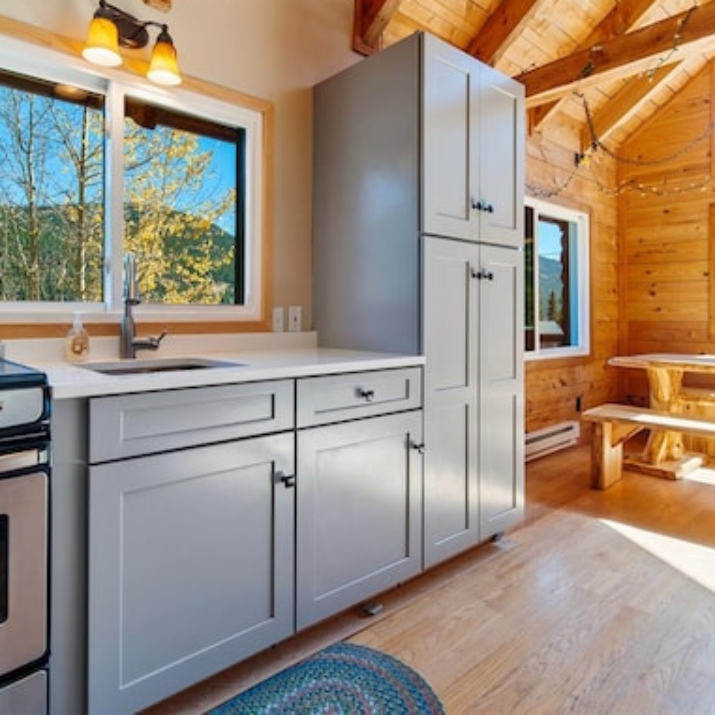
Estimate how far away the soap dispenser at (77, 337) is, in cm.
182.2
